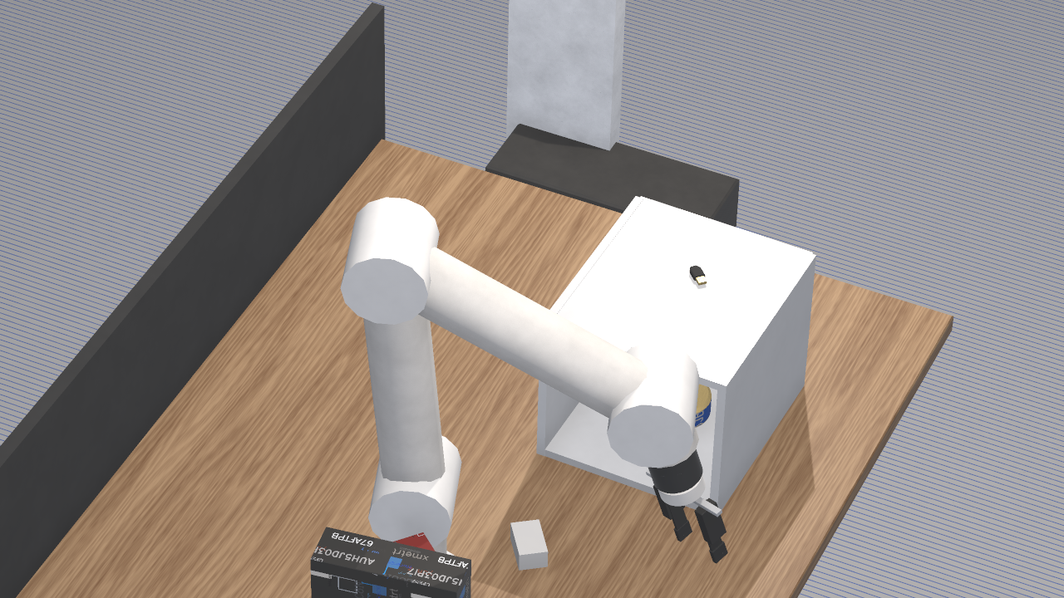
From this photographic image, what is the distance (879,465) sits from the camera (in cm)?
648.6

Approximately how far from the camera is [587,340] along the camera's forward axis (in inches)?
180.83

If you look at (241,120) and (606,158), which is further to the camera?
(241,120)

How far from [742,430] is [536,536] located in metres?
0.311

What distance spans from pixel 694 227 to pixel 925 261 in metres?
1.827

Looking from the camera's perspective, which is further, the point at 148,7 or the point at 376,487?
the point at 148,7

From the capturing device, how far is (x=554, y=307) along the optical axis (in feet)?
16.426

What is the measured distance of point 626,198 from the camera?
6.056 meters

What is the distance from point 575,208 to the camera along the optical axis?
5.532 m

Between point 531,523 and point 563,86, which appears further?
point 563,86

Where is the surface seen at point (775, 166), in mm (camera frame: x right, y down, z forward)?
(455, -248, 7091)

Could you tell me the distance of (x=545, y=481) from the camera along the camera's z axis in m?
5.100

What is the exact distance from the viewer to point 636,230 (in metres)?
5.130

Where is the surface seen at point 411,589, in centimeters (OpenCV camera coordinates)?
(-14.5, 34.8, 455.4)

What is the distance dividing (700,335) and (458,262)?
52.1 centimetres

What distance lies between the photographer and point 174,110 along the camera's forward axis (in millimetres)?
7183

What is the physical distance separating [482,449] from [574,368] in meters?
0.588
